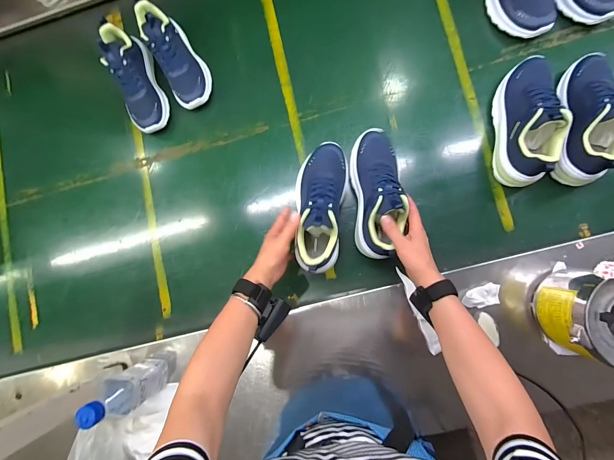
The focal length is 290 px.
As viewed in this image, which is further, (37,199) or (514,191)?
(37,199)

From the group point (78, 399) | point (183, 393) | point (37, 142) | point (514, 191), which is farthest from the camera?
point (37, 142)

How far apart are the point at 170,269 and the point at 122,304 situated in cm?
13.0

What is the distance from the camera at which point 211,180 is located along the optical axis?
24.03 inches

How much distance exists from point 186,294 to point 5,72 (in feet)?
2.177

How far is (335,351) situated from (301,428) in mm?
264

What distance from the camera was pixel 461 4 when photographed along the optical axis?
0.581 meters

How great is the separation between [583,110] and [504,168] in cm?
14.8

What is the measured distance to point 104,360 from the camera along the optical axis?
1.919 ft

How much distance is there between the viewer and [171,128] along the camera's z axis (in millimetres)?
640

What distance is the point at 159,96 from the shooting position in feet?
1.988

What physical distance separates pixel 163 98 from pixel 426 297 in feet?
2.094

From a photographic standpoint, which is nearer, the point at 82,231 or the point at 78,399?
the point at 78,399

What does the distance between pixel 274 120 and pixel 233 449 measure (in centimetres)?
61.8

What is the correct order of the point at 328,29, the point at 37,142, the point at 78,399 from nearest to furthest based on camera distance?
the point at 78,399, the point at 328,29, the point at 37,142

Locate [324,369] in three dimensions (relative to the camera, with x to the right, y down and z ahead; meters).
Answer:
(0.040, 0.320, 0.661)

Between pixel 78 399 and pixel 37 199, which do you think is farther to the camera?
pixel 37 199

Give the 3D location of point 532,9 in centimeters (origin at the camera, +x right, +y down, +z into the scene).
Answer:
(40.2, -39.6, 51.5)

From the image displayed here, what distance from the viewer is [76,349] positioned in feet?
2.016

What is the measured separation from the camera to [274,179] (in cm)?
59.5

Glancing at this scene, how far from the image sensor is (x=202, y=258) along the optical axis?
2.013 feet

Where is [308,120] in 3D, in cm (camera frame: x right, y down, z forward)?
(0.4, -22.8, 59.7)

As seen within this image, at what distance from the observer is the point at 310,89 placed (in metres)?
0.598
